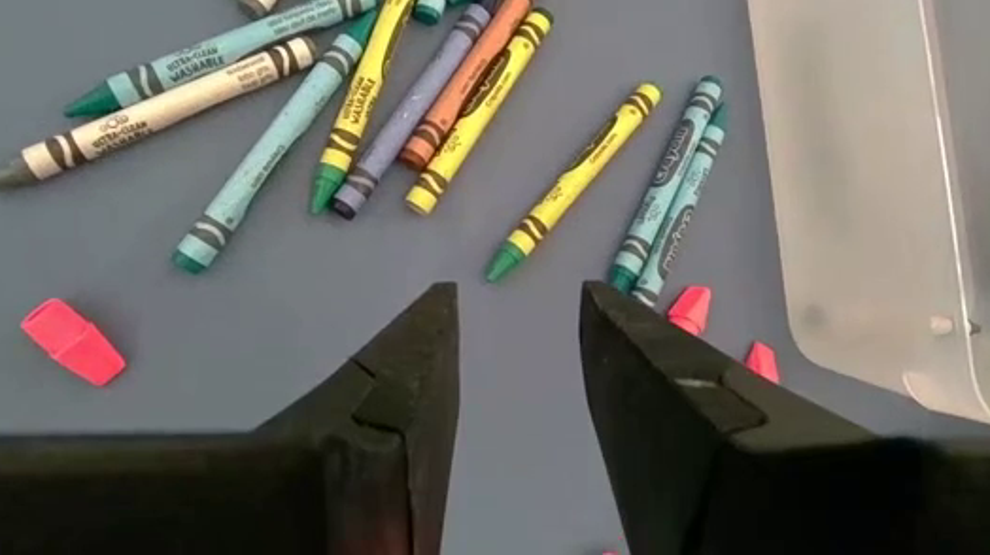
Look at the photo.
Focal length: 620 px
Turn this picture through a full turn: is the teal crayon seen at (208,236) then on the right or left of it?
A: right
B: left
-> B: left
Would you need to subtract from the teal crayon seen at (208,236)'s x-coordinate to reach the centre's x?
A: no
B: yes
-> A: no
Cropping in from just one edge, from which edge, top or bottom, would the teal crayon seen at (208,236) survive longer than the orange crayon seen at (435,127)?
A: top
B: bottom
-> A: top
